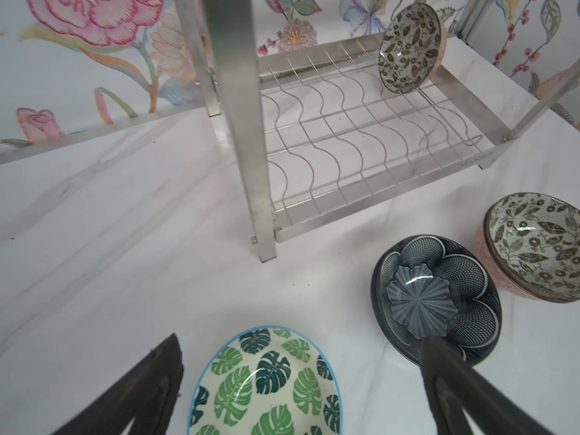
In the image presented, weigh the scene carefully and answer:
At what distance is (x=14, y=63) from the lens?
13.29 inches

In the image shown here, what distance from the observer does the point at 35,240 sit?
0.324 m

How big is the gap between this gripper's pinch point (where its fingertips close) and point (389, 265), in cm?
19.0

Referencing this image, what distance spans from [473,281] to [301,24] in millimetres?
487

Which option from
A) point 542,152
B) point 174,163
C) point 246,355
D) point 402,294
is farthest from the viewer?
point 542,152

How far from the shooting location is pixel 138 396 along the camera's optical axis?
0.074 m

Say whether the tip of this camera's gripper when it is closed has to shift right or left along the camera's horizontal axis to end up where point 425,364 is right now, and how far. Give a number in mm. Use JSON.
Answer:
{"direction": "right", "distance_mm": 48}

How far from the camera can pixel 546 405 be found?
249 mm

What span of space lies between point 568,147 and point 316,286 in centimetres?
52.1

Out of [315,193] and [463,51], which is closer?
[315,193]

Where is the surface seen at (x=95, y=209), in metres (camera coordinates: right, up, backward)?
(-0.262, 0.011, -0.344)

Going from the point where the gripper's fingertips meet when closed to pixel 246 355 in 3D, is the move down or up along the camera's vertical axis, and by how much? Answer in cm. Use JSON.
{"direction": "down", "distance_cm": 7.8}

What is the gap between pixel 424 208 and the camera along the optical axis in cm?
35.1

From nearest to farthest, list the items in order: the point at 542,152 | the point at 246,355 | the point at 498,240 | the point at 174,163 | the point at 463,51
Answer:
1. the point at 246,355
2. the point at 498,240
3. the point at 174,163
4. the point at 542,152
5. the point at 463,51

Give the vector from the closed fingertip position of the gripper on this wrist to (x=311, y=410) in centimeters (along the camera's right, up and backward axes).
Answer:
(1.7, -12.2, -14.0)

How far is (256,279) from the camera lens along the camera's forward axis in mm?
304

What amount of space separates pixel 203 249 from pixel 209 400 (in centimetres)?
15.5

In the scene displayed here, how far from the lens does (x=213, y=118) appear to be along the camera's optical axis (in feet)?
1.389

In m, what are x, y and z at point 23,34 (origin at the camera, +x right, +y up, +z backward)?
(-0.337, 0.217, -0.321)

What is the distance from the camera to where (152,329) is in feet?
0.919

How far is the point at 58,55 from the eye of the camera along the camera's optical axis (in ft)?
1.146

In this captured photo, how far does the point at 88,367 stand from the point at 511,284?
449 mm

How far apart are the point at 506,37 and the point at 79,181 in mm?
900

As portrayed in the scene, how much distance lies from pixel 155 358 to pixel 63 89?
18.71 inches

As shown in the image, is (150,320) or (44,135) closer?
(150,320)

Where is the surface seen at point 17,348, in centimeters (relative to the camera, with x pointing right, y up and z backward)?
(-28.2, -12.7, -27.2)

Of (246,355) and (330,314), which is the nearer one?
(246,355)
